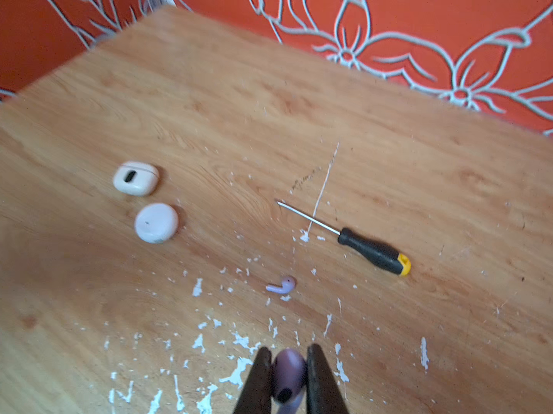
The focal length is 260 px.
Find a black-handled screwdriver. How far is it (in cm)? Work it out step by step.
Position in the image: (379, 252)
Edges: (276, 202), (410, 269)
Apparent size = sqrt((410 - 276)^2 + (269 - 202)^2) = 150 px
Physical size: about 18.3 cm
Distance from the camera = focal length * physical size / apparent size = 260 * 18.3 / 150 = 31.7 cm
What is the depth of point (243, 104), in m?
0.460
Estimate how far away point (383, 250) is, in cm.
30.2
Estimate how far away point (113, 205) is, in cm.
35.2
